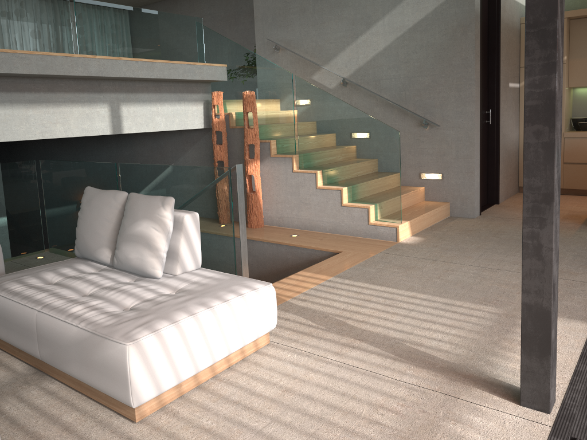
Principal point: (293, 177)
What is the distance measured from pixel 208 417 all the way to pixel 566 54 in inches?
274

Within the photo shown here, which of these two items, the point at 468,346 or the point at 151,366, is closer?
the point at 151,366

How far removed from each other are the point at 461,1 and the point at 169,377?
5.21 m

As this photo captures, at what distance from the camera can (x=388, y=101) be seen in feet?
21.0

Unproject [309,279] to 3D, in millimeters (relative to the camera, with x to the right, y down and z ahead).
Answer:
(132, 824, 4100)

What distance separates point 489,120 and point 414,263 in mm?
3115

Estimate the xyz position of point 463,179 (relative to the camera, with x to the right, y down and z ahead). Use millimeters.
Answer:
(2036, 25, 6069)

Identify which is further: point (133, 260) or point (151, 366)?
point (133, 260)

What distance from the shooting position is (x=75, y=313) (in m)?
2.51

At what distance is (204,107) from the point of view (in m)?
6.37

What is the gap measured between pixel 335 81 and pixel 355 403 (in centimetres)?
521

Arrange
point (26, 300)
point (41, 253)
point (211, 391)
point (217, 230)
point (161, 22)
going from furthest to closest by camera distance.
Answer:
point (161, 22) → point (41, 253) → point (217, 230) → point (26, 300) → point (211, 391)

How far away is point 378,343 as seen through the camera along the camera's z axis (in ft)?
9.59

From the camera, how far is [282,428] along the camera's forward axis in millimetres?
2174

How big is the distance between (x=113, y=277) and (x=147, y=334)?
988 mm

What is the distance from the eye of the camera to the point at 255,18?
7.67m

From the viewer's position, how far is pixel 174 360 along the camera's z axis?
2.33 meters

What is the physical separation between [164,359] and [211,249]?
1.54 meters

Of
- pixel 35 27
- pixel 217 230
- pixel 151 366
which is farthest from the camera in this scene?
pixel 35 27

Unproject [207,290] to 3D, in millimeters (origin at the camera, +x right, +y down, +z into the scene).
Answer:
(-472, 620, 2772)

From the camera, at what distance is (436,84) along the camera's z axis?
20.1 feet

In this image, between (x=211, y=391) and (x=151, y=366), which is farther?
(x=211, y=391)

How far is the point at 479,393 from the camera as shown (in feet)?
7.78
